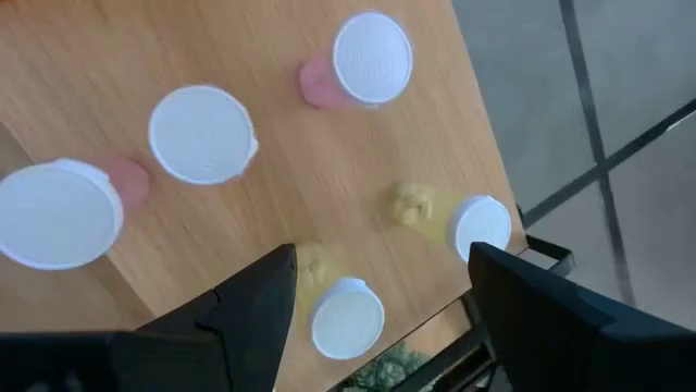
Give the depth of the spot at (513, 204) relative to the camera.
(A) 103 millimeters
(B) 217 millimeters

B

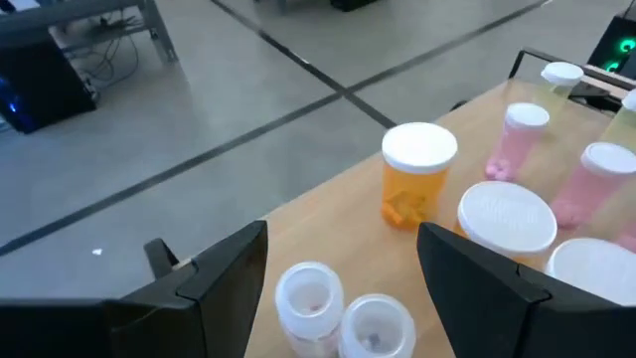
Give the depth of the spot at (426, 218) relative to the camera.
(A) 992 millimeters
(B) 235 millimeters
(C) 483 millimeters

B

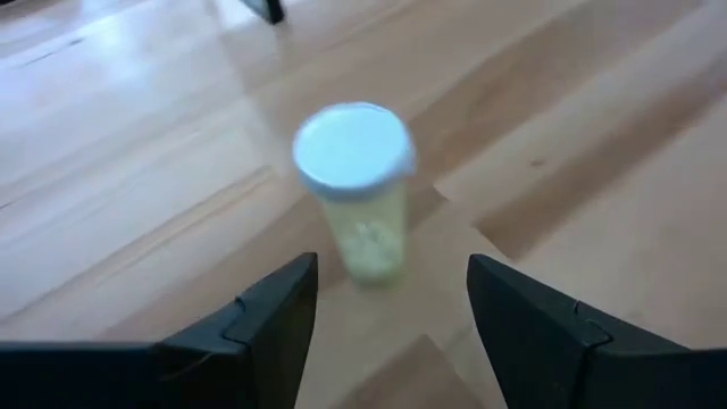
Give the depth of the spot at (249, 93) relative to the camera.
(A) 213 millimeters
(B) 459 millimeters

A

